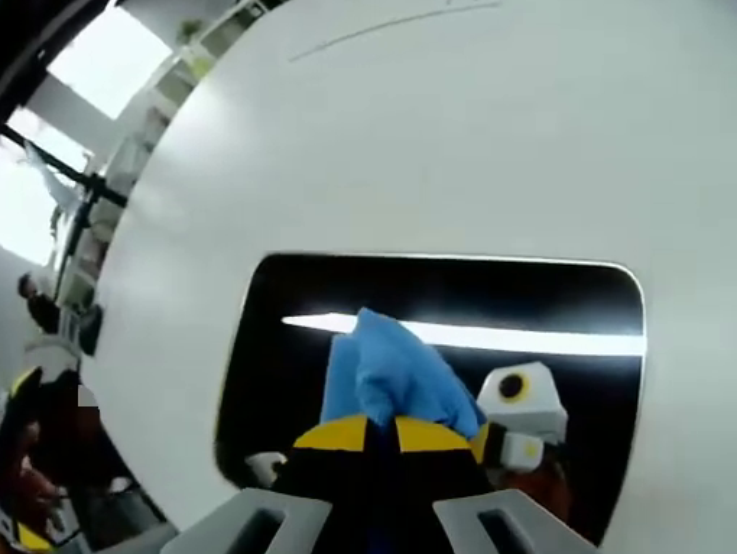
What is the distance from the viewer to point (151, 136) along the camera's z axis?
3.279 meters

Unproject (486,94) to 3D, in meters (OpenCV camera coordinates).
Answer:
(0.084, -0.130, 0.177)

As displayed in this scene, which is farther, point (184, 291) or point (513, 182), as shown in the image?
point (184, 291)

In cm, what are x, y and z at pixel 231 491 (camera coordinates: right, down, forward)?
(-9.4, 14.8, 15.7)

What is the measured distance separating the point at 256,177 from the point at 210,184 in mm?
92

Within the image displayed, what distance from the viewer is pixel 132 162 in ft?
10.253

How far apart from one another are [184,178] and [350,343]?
381 mm

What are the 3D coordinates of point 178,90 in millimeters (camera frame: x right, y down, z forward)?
(-2794, -2770, 3227)

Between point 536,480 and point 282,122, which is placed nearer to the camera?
point 536,480

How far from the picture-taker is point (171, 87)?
312.4cm

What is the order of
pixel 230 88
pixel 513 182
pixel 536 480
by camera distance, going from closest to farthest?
pixel 536 480 → pixel 513 182 → pixel 230 88

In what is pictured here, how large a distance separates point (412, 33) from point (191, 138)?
39.7cm

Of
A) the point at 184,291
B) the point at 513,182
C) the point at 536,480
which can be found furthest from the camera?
the point at 184,291

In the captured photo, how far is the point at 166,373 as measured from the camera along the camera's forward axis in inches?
9.02

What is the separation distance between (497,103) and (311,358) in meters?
0.203

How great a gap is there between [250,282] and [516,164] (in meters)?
0.189

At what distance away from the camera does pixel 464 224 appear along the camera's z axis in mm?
153

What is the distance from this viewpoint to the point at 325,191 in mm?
208

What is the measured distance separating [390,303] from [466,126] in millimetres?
125

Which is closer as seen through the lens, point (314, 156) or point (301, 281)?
point (301, 281)

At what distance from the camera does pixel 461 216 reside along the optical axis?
0.155 metres

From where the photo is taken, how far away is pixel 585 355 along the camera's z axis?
10.2 cm

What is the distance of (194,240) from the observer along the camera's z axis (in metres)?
0.276
